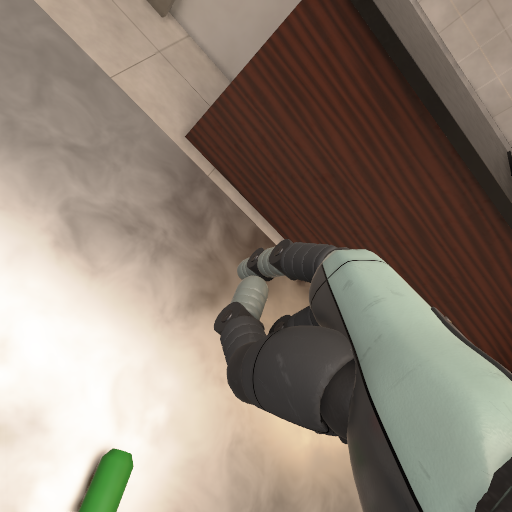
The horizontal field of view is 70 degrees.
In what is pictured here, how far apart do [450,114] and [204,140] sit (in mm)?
1018

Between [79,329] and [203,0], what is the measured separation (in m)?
2.089

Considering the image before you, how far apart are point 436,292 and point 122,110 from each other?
1.741 meters

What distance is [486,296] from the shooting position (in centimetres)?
170.2

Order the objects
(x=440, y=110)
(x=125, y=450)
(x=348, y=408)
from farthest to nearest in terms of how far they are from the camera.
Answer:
(x=440, y=110) → (x=125, y=450) → (x=348, y=408)

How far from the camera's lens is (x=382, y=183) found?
4.975 feet

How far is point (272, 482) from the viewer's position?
1.361 ft

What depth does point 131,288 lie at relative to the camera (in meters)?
0.390

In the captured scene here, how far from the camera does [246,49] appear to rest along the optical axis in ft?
6.478

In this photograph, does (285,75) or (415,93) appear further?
(285,75)

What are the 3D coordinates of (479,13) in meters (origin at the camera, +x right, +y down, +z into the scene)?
(0.936, -1.015, 1.522)

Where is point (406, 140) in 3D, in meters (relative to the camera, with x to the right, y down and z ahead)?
(0.565, -0.434, 1.365)

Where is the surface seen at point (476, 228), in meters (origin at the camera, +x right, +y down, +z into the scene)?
(0.907, -0.113, 1.496)

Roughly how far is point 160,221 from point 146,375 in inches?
7.09

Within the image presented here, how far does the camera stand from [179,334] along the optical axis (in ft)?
1.333

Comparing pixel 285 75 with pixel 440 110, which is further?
pixel 285 75

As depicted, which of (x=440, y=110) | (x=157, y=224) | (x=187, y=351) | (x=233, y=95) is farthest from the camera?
(x=233, y=95)

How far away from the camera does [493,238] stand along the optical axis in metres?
1.497

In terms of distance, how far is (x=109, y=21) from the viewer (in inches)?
66.35

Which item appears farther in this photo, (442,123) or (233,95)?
(233,95)

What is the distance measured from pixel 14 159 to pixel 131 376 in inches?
9.59

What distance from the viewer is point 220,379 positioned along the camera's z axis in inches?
16.50

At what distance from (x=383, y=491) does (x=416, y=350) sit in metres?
0.030
